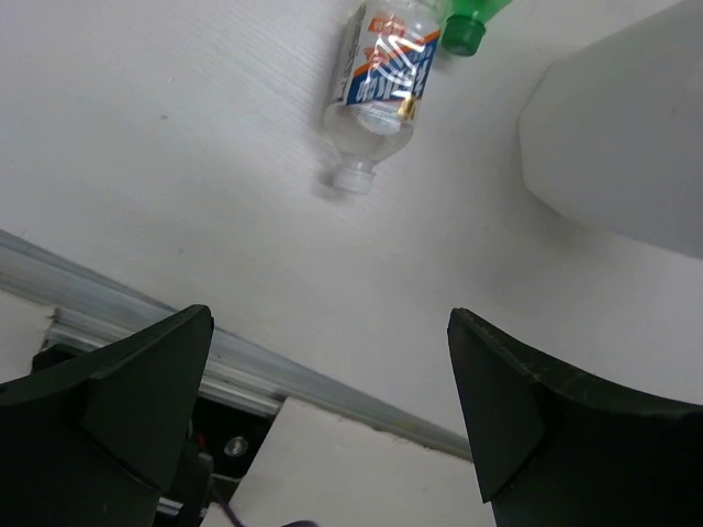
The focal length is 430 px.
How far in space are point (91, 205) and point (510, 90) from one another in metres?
0.370

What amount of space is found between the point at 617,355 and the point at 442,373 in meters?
0.226

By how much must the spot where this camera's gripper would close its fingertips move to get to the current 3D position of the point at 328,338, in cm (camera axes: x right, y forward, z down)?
(-0.8, 25.5, 5.0)

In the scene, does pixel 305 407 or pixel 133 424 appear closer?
pixel 133 424

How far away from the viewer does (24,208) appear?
1.046 ft

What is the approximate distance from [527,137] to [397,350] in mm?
236

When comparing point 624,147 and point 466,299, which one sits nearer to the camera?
point 624,147

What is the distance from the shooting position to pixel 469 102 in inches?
15.14

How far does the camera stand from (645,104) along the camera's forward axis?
275mm

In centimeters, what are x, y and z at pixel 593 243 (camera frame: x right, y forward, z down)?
(26.5, 45.3, -2.6)

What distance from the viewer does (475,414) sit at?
0.120 metres

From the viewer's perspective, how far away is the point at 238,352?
1.279ft

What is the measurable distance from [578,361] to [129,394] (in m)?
0.508

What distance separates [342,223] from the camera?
0.381 m

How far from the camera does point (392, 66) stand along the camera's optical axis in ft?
0.976

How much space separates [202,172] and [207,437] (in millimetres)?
236

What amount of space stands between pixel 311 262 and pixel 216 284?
8.3cm

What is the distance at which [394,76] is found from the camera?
30.0 centimetres

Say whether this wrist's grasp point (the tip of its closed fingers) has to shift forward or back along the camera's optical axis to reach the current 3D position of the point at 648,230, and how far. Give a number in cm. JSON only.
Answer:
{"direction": "forward", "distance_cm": 11.8}

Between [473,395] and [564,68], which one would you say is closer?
[473,395]

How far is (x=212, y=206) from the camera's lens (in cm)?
35.2

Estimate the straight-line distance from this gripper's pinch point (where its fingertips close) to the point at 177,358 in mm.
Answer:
51

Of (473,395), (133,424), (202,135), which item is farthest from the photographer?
(202,135)

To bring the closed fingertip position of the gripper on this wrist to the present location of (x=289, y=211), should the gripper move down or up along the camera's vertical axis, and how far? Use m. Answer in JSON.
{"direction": "up", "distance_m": 0.065}

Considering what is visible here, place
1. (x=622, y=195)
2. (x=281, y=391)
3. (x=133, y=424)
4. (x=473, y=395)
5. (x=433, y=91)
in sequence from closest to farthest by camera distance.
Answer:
1. (x=133, y=424)
2. (x=473, y=395)
3. (x=622, y=195)
4. (x=433, y=91)
5. (x=281, y=391)

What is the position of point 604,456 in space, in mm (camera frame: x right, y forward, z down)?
(37, 60, 27)

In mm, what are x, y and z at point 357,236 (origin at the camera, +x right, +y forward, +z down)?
(13, 388, -28)
